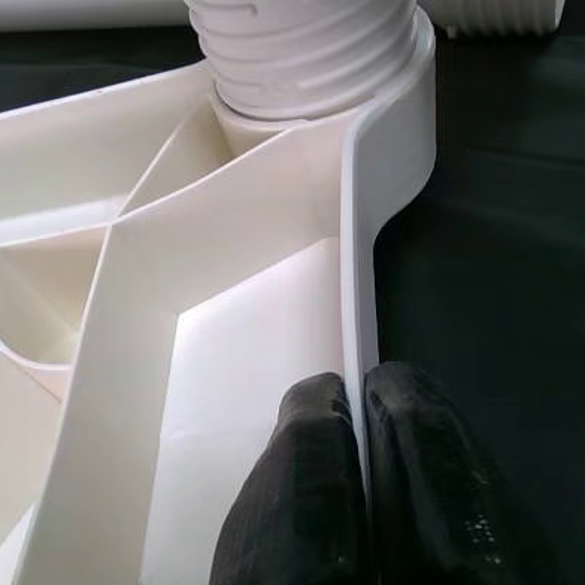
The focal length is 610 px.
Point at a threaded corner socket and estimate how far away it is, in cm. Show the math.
Location: (303, 52)
Edges: (209, 65), (403, 65)
Apparent span = 403 - 209 = 194 px
True span ~ 4.6 cm
Distance from the camera = focal length * true span / apparent span = 610 * 4.6 / 194 = 14.5 cm
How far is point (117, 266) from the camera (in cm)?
14.9
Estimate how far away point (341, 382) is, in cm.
9.2
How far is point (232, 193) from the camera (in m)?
0.150
